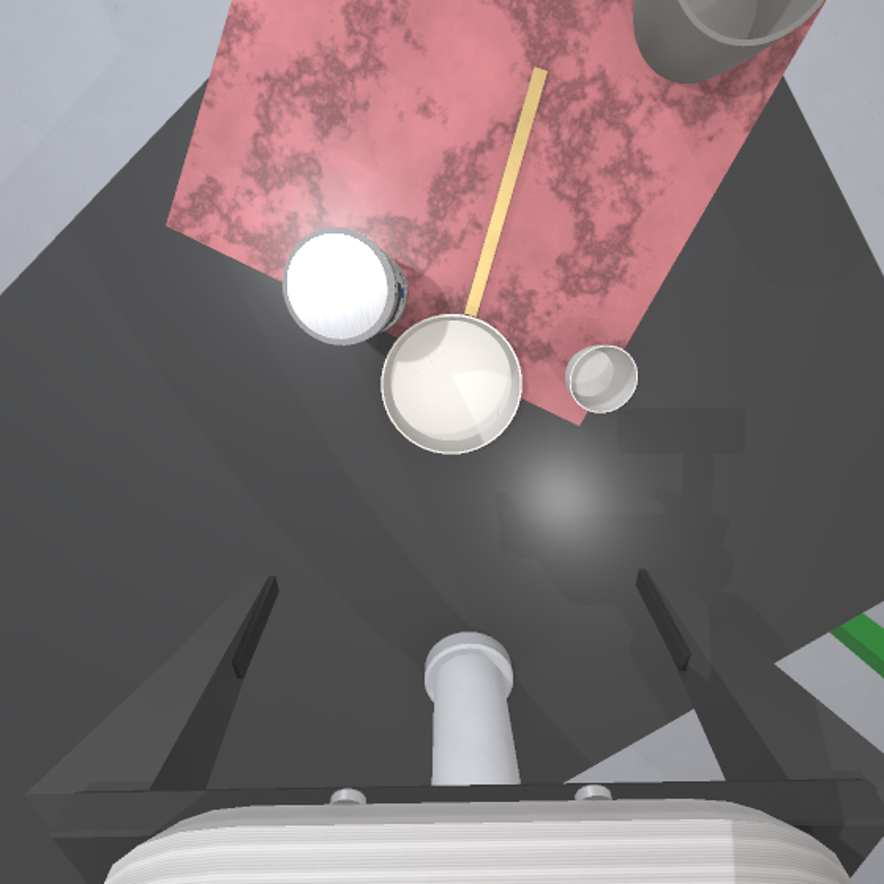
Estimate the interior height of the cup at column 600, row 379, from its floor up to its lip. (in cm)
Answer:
3.5
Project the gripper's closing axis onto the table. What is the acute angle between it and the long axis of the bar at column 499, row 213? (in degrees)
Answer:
73
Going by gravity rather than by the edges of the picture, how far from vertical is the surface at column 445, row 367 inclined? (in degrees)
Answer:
90
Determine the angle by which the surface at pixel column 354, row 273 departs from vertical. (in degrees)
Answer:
90
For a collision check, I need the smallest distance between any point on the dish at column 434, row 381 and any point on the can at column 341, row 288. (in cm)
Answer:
1.0
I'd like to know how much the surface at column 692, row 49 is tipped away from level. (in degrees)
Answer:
85
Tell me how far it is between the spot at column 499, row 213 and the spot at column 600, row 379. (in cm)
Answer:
15.9
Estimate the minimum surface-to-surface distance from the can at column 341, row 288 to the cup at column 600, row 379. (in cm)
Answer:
13.9
